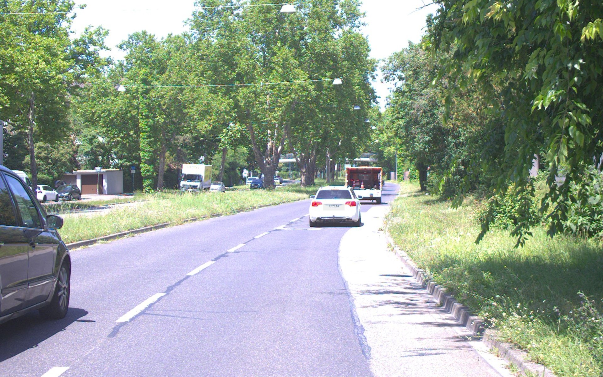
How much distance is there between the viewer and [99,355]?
31.1ft

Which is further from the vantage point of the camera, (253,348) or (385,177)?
(385,177)

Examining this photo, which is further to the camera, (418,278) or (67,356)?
(418,278)

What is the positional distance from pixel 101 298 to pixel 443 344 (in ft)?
17.9

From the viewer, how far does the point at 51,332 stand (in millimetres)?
10889

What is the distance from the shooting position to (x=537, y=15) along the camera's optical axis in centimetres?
849

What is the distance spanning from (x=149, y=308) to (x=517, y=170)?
470 cm

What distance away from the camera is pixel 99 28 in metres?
67.2

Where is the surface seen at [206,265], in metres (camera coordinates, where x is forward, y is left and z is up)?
(20.45, 1.77, -1.52)

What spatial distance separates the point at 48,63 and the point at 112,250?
32068 mm

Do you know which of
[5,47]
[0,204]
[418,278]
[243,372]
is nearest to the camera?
[243,372]

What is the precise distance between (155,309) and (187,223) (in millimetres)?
23849

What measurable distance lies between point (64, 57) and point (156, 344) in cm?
4746

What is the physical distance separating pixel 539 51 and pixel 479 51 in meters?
2.45

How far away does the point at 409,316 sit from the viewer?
1293cm

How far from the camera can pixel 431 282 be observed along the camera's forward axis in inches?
611

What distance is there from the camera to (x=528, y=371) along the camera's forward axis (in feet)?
27.5

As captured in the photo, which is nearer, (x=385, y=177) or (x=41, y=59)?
(x=41, y=59)

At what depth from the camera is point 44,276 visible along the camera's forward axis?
34.2 ft

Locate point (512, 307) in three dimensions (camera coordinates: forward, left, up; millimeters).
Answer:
(11547, -2286, -1305)

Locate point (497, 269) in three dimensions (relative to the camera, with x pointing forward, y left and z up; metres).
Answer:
(14.98, -2.76, -1.17)

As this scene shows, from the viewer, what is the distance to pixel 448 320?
1254 cm

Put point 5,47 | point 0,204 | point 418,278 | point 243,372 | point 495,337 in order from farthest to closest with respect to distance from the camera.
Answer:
point 5,47 → point 418,278 → point 495,337 → point 0,204 → point 243,372
